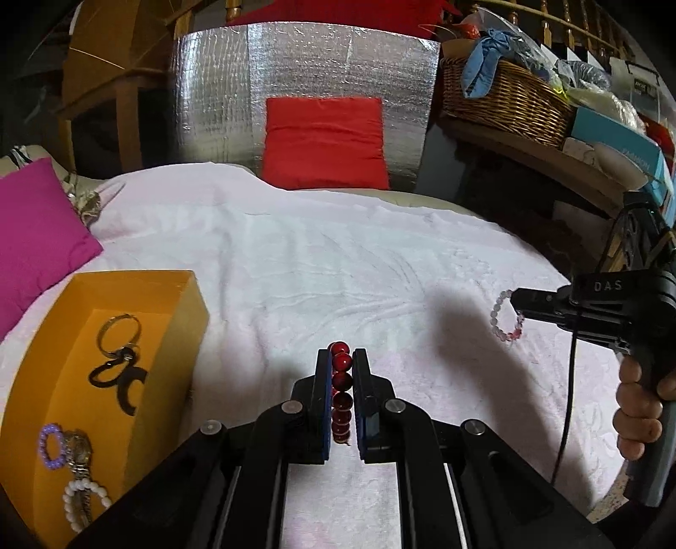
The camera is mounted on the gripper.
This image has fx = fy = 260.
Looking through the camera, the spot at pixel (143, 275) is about 8 inches away.
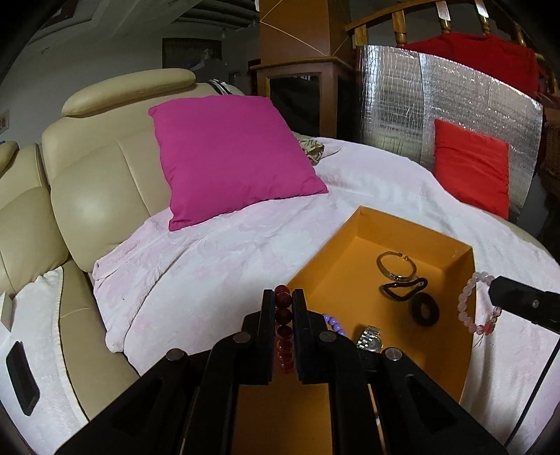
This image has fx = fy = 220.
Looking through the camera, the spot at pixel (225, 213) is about 18 inches away.
